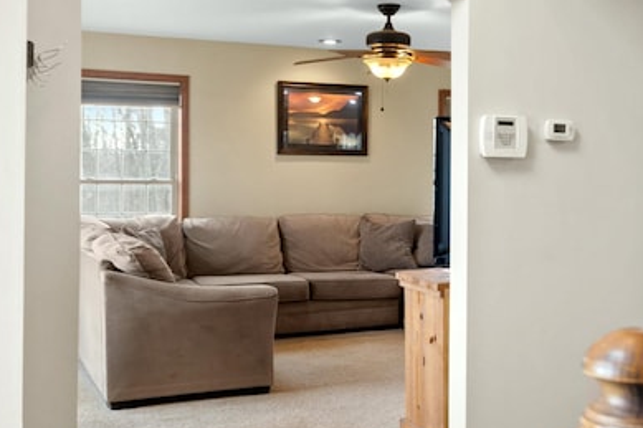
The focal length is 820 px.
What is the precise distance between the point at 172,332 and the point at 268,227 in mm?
2570

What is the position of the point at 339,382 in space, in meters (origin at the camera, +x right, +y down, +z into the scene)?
(0.11, 1.00, 4.87)

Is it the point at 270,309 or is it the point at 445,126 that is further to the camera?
the point at 270,309

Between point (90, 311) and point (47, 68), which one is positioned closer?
point (47, 68)

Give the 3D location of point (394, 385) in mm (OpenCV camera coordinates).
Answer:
(424, 1000, 4766)

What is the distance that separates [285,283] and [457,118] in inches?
130

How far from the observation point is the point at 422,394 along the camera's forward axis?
3.63 m

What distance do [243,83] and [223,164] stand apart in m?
0.72

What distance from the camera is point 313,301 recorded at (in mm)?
6348

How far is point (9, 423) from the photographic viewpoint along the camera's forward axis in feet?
6.94

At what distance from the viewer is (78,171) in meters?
2.69

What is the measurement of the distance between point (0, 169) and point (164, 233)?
14.4 ft

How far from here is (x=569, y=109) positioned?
10.8 ft

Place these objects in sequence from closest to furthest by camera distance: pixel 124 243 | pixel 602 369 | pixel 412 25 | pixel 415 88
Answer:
pixel 602 369, pixel 124 243, pixel 412 25, pixel 415 88

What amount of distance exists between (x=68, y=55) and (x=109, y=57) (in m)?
4.35

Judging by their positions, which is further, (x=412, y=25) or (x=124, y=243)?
(x=412, y=25)

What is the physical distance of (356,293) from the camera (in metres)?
6.43

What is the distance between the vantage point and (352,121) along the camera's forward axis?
24.5ft

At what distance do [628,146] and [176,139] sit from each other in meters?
4.44

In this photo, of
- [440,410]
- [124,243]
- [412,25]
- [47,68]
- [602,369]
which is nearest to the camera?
[602,369]

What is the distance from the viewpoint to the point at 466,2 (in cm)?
313

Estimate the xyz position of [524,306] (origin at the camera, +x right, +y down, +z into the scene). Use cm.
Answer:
(82, 37, 325)

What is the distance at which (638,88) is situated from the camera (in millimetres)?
3437
